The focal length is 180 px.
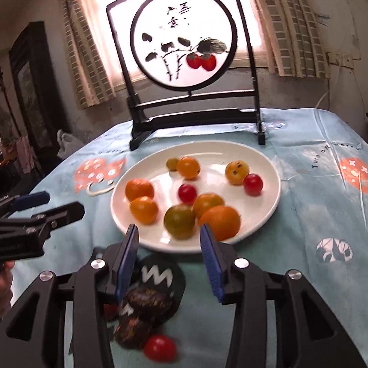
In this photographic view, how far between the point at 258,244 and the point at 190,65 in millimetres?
415

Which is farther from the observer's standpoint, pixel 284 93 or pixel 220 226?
pixel 284 93

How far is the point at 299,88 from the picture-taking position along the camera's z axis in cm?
78.4

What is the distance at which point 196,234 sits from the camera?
0.219m

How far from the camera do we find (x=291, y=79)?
2.545ft

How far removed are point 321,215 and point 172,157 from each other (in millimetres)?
272

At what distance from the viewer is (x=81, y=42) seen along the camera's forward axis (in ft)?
2.674

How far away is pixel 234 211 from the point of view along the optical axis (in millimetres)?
181

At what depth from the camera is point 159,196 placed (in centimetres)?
29.9

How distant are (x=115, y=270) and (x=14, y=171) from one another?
11.180 ft

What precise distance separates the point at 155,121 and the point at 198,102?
2.095 ft

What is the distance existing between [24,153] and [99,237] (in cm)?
195.7

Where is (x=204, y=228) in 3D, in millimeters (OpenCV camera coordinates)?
(14, 28, 115)

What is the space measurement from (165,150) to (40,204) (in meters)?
0.259

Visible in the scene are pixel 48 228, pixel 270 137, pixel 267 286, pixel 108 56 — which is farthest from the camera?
pixel 108 56

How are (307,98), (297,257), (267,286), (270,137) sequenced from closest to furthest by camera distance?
(267,286), (297,257), (270,137), (307,98)

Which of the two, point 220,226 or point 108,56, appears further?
point 108,56

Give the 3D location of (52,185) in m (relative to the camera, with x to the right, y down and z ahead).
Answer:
(-0.355, 0.005, 0.406)

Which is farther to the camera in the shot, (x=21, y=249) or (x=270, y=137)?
(x=270, y=137)

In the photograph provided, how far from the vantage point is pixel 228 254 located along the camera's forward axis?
0.297 feet

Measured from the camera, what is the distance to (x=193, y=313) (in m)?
0.146

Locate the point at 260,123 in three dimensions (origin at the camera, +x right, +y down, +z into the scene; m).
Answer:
(0.181, -0.139, 0.388)

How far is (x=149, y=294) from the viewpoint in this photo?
0.478 ft
